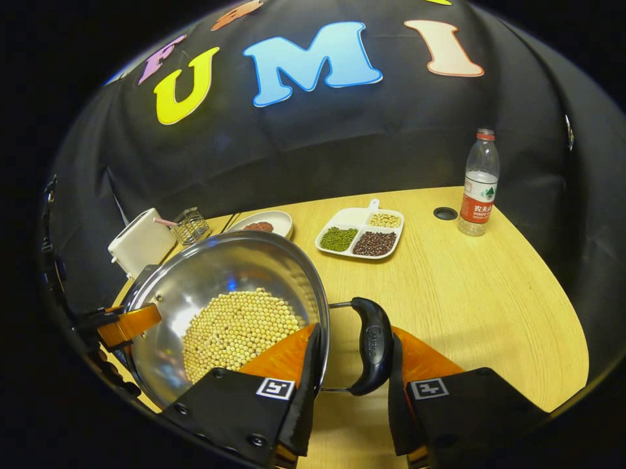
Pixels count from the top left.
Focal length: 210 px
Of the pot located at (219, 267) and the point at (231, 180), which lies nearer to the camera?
the pot located at (219, 267)

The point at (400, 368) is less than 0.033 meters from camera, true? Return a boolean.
false

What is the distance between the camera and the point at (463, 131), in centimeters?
approximately 39.8 centimeters

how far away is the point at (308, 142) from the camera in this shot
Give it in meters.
approximately 0.538 meters

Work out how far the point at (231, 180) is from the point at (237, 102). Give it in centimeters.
approximately 29.9 centimeters

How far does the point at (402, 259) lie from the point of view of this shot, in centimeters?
approximately 33.4 centimeters

